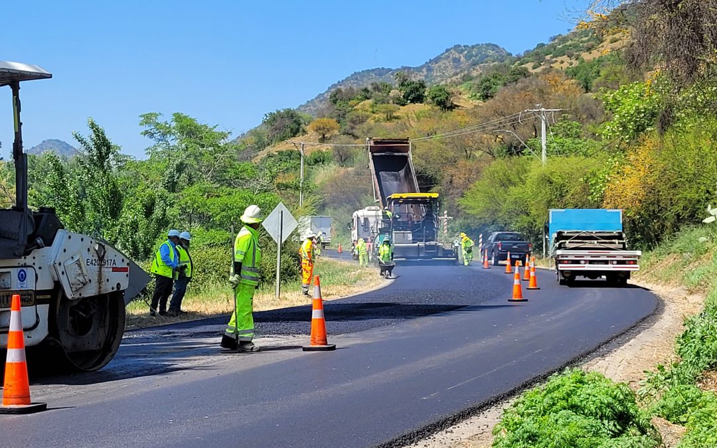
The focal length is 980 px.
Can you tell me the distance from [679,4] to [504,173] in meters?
39.6

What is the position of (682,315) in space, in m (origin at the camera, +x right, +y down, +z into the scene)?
(5.86, 1.66, 17.66)

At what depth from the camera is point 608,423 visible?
6375 mm

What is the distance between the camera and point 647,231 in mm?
37062

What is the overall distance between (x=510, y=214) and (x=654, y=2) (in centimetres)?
3678

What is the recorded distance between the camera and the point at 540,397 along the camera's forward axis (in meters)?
6.83

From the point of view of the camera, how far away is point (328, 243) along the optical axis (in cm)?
7419

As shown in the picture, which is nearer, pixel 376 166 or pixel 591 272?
pixel 591 272

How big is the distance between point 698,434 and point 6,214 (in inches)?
265

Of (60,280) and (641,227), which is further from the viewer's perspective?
(641,227)

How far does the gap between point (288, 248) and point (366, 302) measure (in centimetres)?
1297

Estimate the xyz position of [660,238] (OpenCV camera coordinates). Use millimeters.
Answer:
(11301, 546, 36469)

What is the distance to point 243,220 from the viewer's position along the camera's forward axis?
41.5 feet

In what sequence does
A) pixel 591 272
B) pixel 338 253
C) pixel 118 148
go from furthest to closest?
pixel 338 253 > pixel 118 148 > pixel 591 272

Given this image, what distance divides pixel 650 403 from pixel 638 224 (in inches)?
1196

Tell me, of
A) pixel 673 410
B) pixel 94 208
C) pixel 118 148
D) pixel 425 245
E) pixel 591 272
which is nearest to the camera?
pixel 673 410

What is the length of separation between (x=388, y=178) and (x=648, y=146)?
1479cm

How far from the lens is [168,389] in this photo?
9.27 metres

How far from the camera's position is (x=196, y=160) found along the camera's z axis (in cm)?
3941

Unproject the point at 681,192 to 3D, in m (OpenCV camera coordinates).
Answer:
(11.03, -1.07, 33.31)

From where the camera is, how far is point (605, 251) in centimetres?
2759

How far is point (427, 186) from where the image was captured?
66375mm
